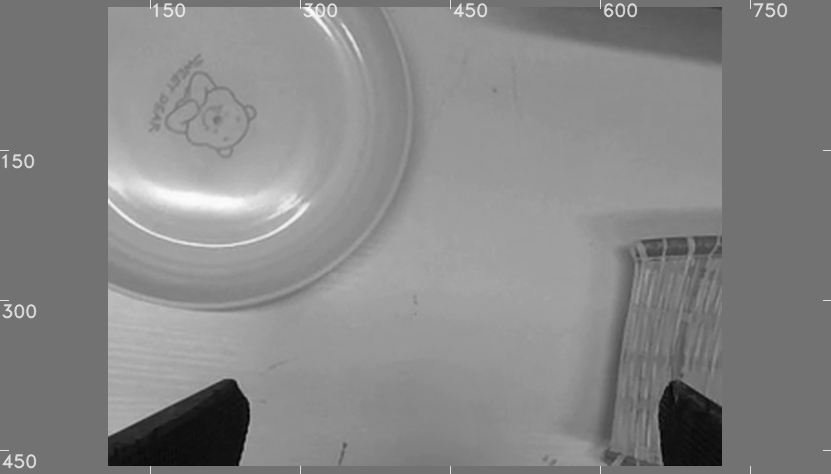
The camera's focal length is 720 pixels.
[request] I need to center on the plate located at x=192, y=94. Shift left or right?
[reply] Left.
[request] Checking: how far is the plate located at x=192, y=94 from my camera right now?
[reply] 35.0 cm.
